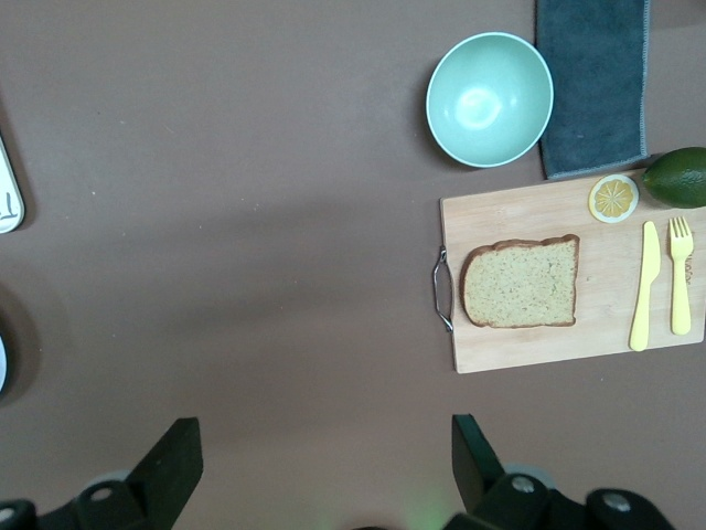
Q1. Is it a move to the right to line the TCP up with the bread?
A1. yep

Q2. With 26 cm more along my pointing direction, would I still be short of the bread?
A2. yep

